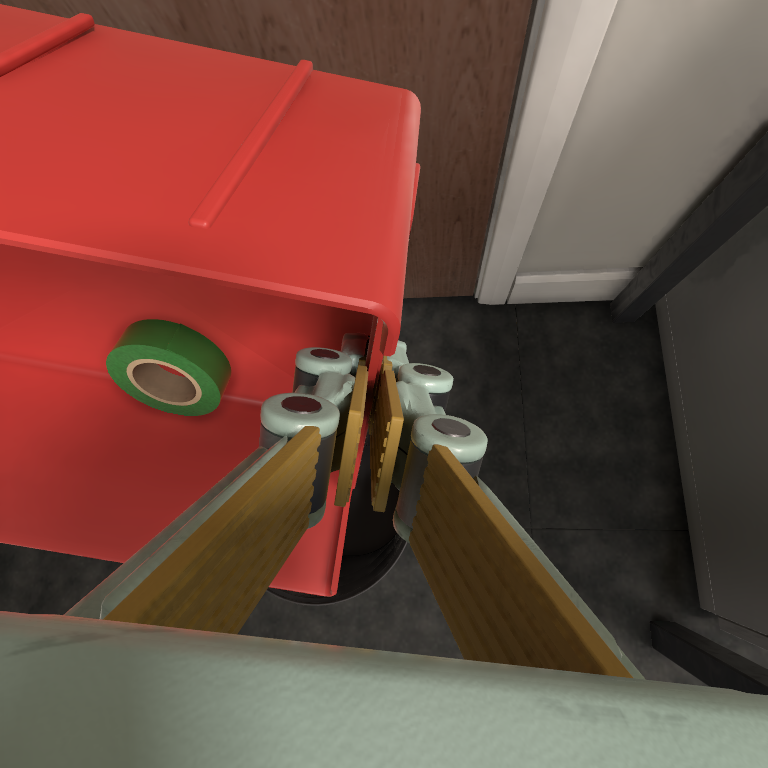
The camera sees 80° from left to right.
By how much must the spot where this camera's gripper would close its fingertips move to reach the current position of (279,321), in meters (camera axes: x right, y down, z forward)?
(-0.047, -0.032, 0.034)

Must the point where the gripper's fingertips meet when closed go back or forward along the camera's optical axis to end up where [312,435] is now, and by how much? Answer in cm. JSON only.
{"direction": "back", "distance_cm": 8.9}

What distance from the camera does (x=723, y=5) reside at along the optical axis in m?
0.357

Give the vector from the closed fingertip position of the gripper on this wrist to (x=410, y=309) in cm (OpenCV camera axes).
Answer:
(5.8, -14.5, 69.2)

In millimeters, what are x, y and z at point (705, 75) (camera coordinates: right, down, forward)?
(292, -280, 416)

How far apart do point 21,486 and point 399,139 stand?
25.9 centimetres

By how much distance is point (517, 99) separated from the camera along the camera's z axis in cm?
44.2

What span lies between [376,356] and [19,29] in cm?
14.0

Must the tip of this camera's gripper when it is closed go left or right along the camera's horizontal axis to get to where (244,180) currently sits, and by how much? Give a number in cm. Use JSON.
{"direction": "left", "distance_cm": 2.3}

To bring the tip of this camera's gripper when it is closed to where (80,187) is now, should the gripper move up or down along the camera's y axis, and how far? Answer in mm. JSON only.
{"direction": "up", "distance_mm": 37}

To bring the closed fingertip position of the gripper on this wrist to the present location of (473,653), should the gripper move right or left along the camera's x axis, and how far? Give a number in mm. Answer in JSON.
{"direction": "right", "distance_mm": 24}

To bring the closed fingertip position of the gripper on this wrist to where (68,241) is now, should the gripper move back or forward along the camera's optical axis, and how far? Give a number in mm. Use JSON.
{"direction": "back", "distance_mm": 123}

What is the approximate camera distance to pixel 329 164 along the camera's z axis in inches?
4.22

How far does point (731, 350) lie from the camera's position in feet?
2.078

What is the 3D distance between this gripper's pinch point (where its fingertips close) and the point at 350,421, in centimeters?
7.2

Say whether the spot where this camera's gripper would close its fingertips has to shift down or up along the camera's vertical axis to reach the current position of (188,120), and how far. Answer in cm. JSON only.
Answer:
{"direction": "up", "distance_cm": 6.4}

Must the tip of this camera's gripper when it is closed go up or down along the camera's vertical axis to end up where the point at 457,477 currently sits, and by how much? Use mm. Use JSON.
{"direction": "down", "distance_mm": 22}

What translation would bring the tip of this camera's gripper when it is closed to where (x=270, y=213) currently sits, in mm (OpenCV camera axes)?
(-16, -34, -109)

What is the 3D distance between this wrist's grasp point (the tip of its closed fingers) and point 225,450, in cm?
11.9
